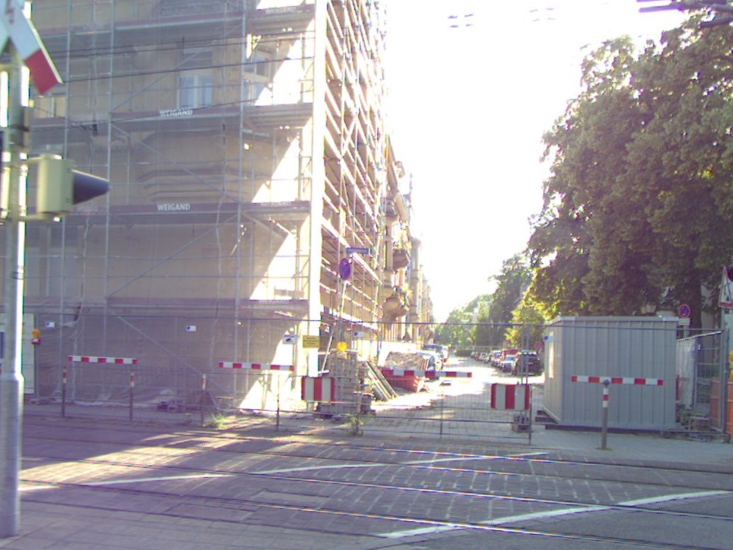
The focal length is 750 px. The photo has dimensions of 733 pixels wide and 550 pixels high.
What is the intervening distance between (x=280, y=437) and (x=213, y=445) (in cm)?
152

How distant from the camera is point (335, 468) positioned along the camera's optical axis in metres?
8.44

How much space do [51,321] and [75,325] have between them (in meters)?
1.57

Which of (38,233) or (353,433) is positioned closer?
(353,433)

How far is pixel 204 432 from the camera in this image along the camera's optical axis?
36.8 feet

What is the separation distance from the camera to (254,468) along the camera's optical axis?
27.6 feet

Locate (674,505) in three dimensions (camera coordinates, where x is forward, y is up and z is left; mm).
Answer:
(7646, -2157, -2942)

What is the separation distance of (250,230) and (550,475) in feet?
34.7

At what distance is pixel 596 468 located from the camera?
9.53 meters

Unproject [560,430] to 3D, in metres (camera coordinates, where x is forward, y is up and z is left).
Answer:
(13.91, -2.69, -3.41)

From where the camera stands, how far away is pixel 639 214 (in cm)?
3211

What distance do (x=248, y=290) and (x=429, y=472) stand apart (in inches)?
383

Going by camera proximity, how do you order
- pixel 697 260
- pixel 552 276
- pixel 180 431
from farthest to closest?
1. pixel 552 276
2. pixel 697 260
3. pixel 180 431

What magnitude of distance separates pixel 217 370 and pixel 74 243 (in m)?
5.64

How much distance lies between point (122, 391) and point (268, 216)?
5.05 m

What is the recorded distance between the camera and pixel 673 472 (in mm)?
9461

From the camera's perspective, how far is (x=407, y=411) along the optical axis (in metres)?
17.3

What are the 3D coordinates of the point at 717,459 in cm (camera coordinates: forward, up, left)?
(1086, -244, -470)

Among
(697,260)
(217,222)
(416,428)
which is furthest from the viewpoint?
(697,260)

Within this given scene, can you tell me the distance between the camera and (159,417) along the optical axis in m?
13.4

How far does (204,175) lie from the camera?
53.4 ft

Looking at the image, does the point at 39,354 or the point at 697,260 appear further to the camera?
the point at 697,260
